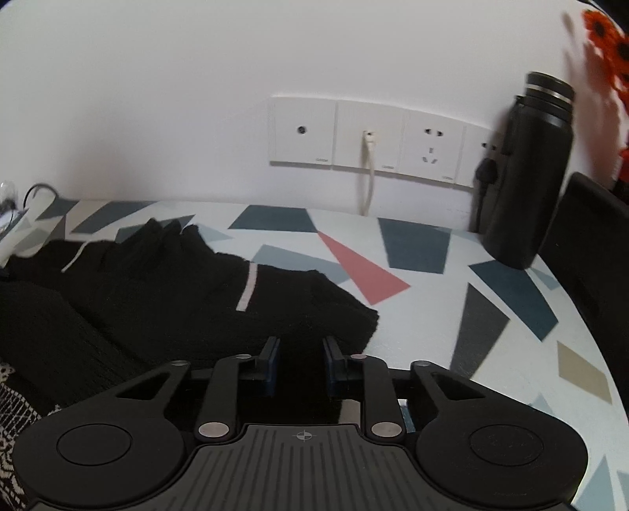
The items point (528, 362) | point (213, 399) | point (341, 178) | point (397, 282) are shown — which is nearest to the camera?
point (213, 399)

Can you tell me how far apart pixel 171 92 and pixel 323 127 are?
22.8cm

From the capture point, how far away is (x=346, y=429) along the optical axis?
0.058m

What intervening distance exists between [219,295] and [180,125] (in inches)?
11.31

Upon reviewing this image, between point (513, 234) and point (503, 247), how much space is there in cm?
2.2

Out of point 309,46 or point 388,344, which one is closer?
point 388,344

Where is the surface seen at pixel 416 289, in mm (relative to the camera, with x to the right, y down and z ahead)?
(112, 16, 268)

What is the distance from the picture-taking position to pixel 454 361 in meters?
0.199

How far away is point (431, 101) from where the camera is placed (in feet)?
0.988

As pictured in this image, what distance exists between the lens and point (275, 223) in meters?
0.367

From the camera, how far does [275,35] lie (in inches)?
11.03

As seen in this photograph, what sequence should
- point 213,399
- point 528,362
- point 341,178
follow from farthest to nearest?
point 341,178 → point 528,362 → point 213,399

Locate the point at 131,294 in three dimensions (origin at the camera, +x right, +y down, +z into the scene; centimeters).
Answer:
(-13.5, 1.7, 20.6)

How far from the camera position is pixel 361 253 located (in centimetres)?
31.6

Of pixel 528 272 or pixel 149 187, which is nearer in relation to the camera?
pixel 528 272

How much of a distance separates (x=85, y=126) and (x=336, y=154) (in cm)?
44.1

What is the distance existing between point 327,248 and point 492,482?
0.967ft

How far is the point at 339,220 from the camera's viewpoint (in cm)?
37.8

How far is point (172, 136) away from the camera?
373mm

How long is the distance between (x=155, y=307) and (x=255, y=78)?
1.006 ft

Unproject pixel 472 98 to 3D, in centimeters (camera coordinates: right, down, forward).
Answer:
(22.6, -23.0, 28.5)

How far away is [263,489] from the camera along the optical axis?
0.132ft
